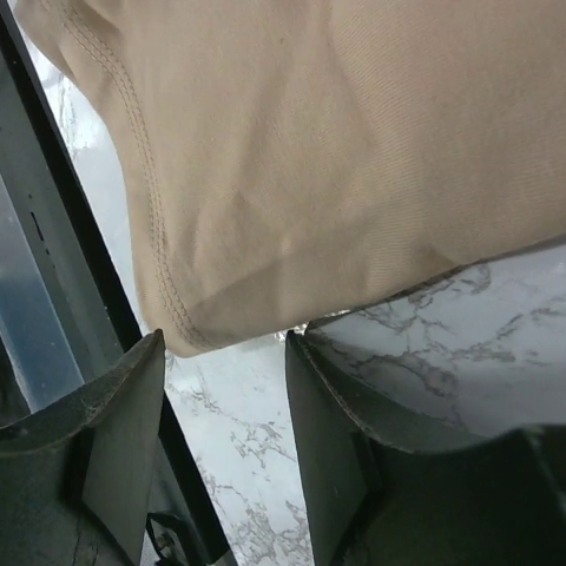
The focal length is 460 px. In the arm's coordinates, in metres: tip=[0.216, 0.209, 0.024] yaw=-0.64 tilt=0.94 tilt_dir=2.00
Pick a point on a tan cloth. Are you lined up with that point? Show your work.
Tan cloth: at (323, 153)
Going straight down, the gripper lands at: (228, 347)
Offset right in the image ~ 0.024 m
Offset up in the image ~ 0.064 m
Image right, in the arm's axes = (cos(yaw), sin(yaw)) = (cos(-0.64), sin(-0.64)) = (0.802, -0.597)
Image up, in the arm's axes = (-sin(yaw), cos(yaw)) = (0.597, 0.802)
Move = offset right * image right + offset up * image up = 0.024 * (0.802, -0.597) + 0.064 * (0.597, 0.802) = (0.057, 0.037) m
Target = tip + move = (0.216, 0.209) + (0.057, 0.037) = (0.273, 0.246) m
Distance to move = sqrt(0.057**2 + 0.037**2) = 0.068 m
Lined up (within 0.02 m)? 0.068 >= 0.02, so no
